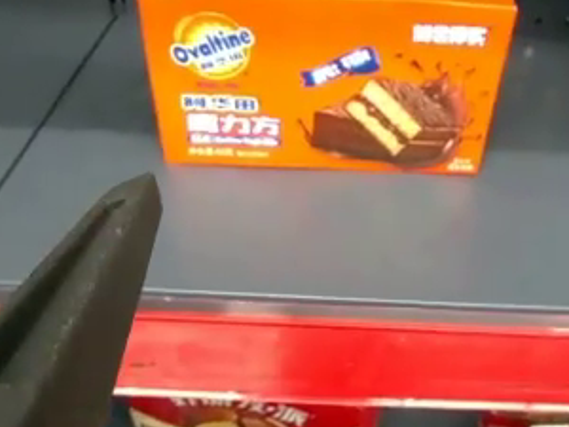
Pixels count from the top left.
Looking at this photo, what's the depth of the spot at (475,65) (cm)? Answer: Approx. 31.3 centimetres
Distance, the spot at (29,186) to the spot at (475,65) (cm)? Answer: Approx. 24.0 centimetres
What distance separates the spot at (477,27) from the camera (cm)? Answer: Approx. 30.1 centimetres
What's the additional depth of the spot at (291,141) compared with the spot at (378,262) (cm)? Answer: Approx. 4.5 centimetres
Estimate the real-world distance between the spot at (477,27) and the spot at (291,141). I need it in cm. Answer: Approx. 11.4 centimetres
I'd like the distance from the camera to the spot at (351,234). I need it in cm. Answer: Approx. 31.3 centimetres
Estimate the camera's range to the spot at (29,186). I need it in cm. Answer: Approx. 34.0 centimetres
